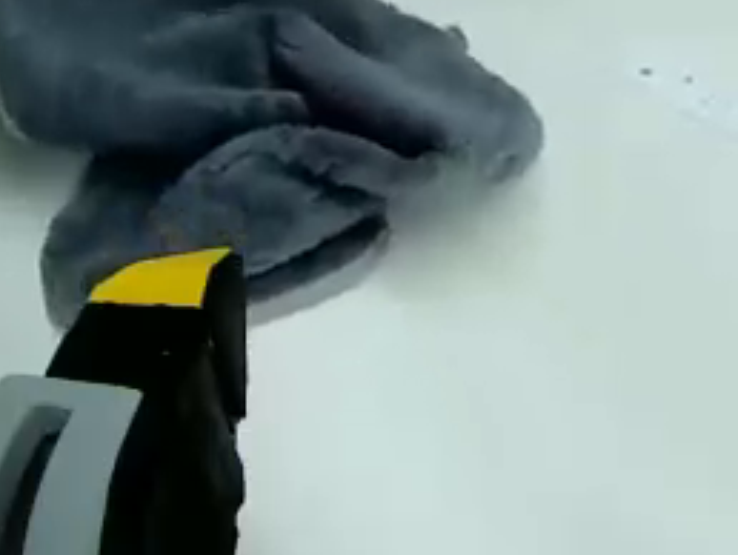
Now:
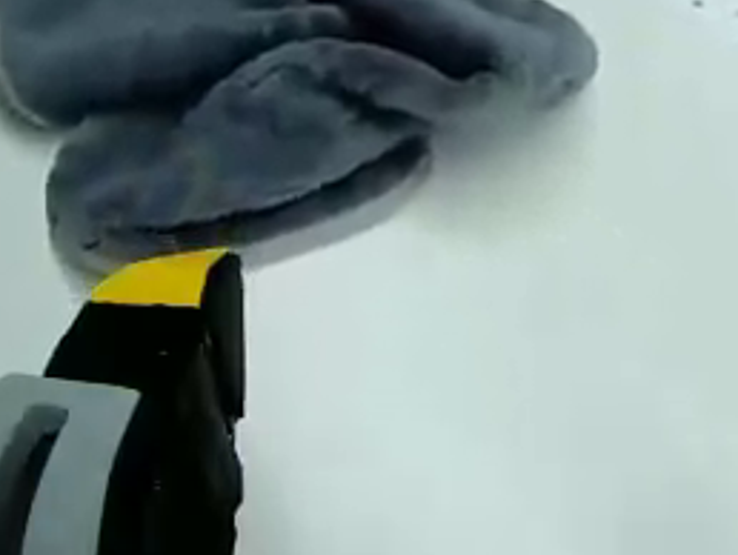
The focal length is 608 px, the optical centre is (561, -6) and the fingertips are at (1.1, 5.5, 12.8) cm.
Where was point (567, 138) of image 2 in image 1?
[519, 211]
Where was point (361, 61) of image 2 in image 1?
[320, 146]
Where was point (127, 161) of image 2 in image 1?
[112, 236]
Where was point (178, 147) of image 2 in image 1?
[158, 223]
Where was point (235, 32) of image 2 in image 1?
[207, 106]
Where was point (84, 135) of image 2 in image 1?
[71, 212]
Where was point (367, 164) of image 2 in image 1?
[331, 239]
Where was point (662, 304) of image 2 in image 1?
[611, 361]
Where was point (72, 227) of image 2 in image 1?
[65, 294]
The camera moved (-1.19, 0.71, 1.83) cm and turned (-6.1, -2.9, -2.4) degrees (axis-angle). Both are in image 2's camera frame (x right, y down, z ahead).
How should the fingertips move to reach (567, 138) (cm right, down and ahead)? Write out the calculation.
Same point in image 1: (519, 211)
Lens distortion: too large to triangulate
Depth by eye ~ 26.9 cm
Right of the camera = (x - centre x) * depth / focal length = (567 - 561) * 26.9 / 608 = 0.3 cm
Down from the camera = (y - centre y) * depth / focal length = (138 - (-6)) * 26.9 / 608 = 6.4 cm
From the fingertips = (right, down, depth) - fingertips = (0.3, 6.4, 26.9) - (1.1, 5.5, 12.8) = (-0.8, 0.9, 14.1) cm
Is that point where the fingertips would close? no
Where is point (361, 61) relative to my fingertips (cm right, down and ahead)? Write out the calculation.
Same point in image 1: (320, 146)
Lens distortion: too large to triangulate
Depth by eye ~ 20.7 cm
Right of the camera ~ -7.1 cm
Down from the camera ~ 2.4 cm
From the fingertips = (right, down, depth) - fingertips = (-7.1, 2.4, 20.7) - (1.1, 5.5, 12.8) = (-8.2, -3.1, 7.9) cm
Is that point where the fingertips would close? no
